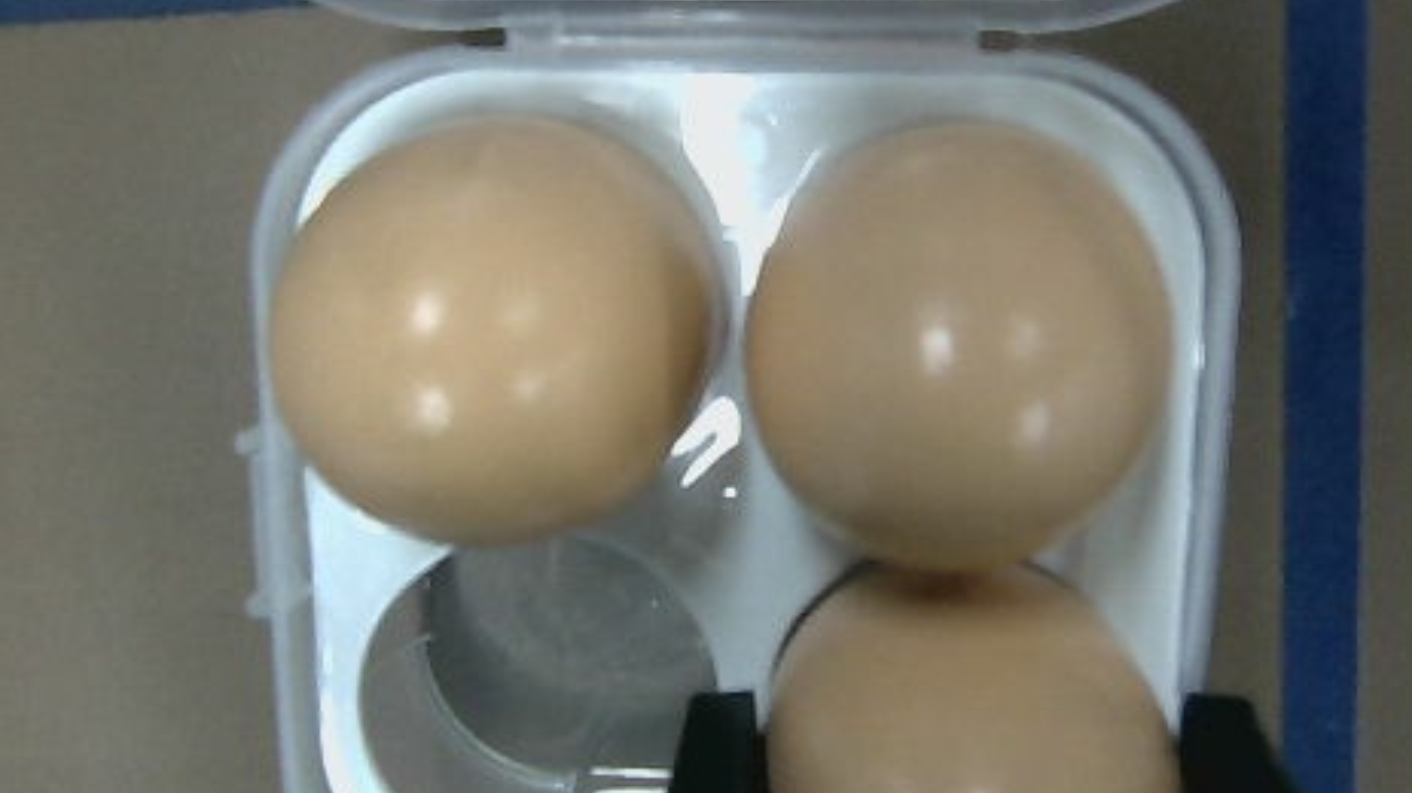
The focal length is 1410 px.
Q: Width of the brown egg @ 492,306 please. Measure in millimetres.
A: About 41 mm
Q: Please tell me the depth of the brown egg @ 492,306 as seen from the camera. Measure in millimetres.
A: About 124 mm
